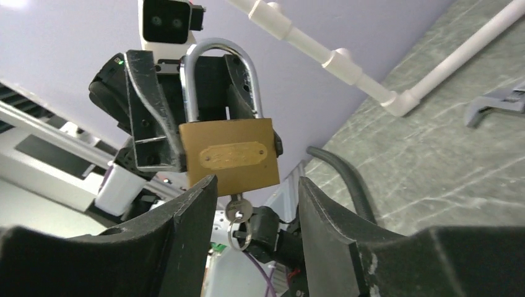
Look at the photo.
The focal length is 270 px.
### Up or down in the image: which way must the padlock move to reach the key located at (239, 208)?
down

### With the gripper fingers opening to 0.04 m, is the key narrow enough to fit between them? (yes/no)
Yes.

